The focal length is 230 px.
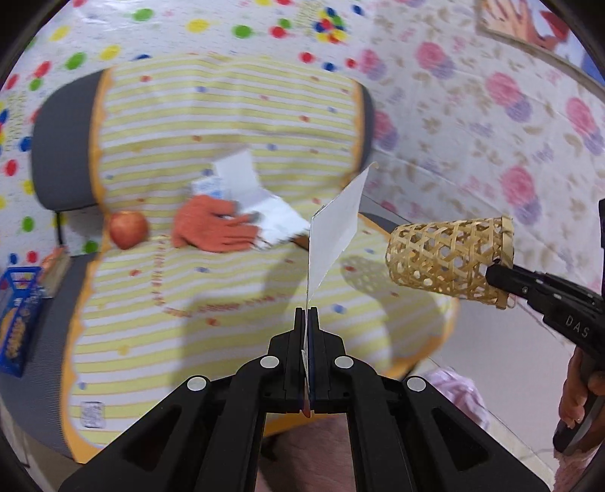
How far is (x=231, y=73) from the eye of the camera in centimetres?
32.1

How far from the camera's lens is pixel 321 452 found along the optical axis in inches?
9.16

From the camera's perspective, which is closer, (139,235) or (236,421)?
(236,421)

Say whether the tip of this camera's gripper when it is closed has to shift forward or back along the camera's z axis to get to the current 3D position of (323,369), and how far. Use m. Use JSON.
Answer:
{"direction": "back", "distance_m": 0.052}

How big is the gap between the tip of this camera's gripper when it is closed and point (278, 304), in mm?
146

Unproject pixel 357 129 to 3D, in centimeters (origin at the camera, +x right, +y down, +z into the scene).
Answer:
(12.8, -31.0, 49.6)

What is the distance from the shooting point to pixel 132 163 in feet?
0.99

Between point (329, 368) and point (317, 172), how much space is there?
1.623ft

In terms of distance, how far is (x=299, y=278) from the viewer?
325 millimetres

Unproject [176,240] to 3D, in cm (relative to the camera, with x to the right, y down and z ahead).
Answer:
(-20.2, -2.8, 32.8)

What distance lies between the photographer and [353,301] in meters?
0.30

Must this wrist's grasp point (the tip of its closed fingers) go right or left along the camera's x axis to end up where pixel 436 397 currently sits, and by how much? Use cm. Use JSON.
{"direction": "right", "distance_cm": 4.2}

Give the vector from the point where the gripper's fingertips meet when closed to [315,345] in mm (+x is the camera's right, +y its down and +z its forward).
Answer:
(5, 1, -39)

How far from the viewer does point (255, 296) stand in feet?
0.90

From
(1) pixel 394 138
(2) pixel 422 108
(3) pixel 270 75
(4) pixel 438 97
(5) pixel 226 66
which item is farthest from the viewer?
(1) pixel 394 138

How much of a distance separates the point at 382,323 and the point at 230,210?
303 millimetres

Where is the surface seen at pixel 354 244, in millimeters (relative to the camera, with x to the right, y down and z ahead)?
(95, -25, 438)

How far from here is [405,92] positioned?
0.57 metres

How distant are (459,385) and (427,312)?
292 millimetres

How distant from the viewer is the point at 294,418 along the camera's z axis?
0.633ft

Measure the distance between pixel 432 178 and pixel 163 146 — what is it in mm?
700

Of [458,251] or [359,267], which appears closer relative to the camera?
[458,251]

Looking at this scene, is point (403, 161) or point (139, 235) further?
point (403, 161)

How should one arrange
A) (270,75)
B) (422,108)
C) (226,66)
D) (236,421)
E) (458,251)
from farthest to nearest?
(422,108), (270,75), (226,66), (458,251), (236,421)

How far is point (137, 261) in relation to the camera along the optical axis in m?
0.30

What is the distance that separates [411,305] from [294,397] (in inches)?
11.72

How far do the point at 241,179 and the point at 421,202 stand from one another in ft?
1.80
